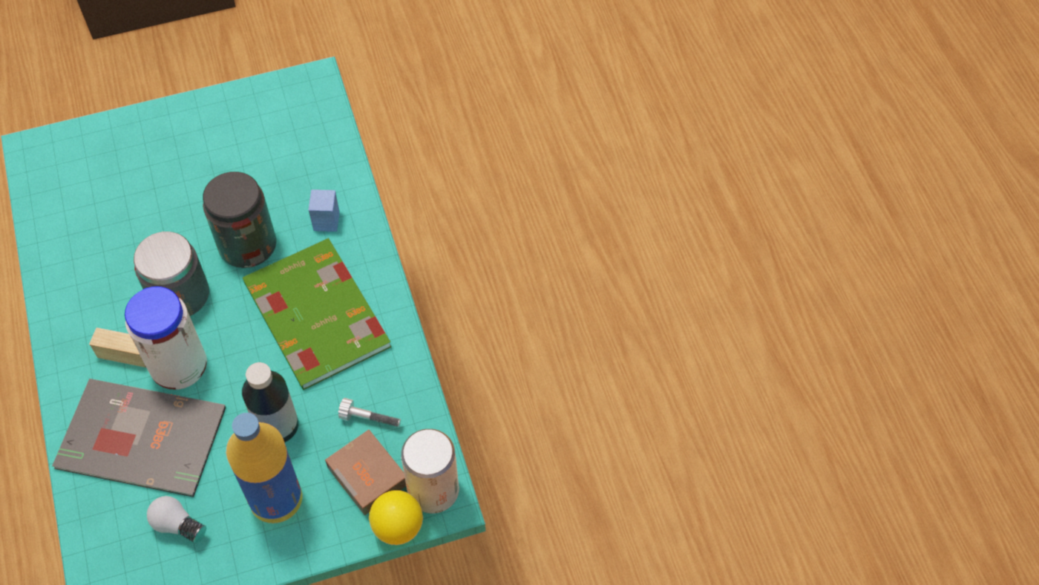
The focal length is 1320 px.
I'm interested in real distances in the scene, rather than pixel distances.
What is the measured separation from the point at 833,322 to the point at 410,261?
2.777ft

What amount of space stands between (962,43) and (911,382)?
88.8 cm

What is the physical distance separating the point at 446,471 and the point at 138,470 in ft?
1.388

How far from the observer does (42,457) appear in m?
2.435

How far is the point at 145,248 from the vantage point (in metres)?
1.771

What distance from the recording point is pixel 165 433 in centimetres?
173.6

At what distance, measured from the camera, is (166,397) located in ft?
5.784

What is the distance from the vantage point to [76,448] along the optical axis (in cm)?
172.5

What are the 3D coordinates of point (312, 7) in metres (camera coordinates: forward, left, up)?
(3.011, 0.475, 0.651)

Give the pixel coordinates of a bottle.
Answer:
[263, 469]

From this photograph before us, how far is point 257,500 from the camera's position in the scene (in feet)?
5.310

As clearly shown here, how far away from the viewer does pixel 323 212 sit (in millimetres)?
1870

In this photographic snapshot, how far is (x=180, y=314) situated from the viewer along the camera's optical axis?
5.475 ft

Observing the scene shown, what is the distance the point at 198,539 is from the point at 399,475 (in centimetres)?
26.2

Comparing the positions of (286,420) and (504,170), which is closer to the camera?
(286,420)

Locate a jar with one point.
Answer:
(165,338)

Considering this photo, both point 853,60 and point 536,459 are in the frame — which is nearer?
point 536,459

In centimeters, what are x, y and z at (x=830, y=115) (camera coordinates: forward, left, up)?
(284.8, -67.4, 38.3)

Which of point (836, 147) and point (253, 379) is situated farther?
point (836, 147)
